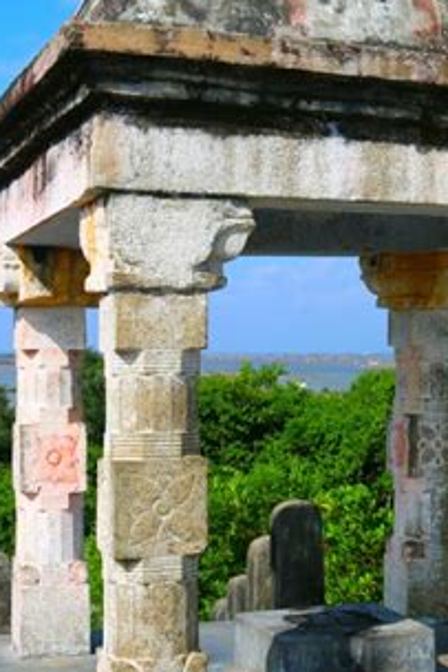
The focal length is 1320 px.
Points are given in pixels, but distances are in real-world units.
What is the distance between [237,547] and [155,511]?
41.0 ft

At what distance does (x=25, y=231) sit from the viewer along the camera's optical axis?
7231 mm

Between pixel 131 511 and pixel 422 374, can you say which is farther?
pixel 422 374

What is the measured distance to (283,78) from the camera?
5619 millimetres

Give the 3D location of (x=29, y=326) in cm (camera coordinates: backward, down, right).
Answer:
(-823, -6, -119)

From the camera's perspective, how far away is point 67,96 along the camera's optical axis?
5.80 m

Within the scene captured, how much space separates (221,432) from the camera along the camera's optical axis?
2234 centimetres

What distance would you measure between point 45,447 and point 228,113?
3.20 m

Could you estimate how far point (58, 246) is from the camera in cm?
799

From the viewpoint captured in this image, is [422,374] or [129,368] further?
[422,374]

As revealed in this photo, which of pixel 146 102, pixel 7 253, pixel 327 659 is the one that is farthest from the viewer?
pixel 7 253

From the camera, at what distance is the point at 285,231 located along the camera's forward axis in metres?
8.93

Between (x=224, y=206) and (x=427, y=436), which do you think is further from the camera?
(x=427, y=436)

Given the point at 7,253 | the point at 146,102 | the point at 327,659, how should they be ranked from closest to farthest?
the point at 146,102 < the point at 327,659 < the point at 7,253

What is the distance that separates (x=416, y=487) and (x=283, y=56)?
4.35 m

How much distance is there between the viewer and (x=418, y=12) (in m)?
6.02

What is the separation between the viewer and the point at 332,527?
1761cm

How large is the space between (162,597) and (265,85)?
7.26 feet

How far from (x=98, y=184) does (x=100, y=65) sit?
49 centimetres

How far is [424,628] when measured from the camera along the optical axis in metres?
7.02

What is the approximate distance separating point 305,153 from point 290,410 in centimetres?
1689

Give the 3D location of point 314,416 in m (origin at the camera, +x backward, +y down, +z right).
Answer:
(-21.75, 1.33, 1.50)

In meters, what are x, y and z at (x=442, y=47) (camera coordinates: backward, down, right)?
(-6.00, -1.33, 1.01)
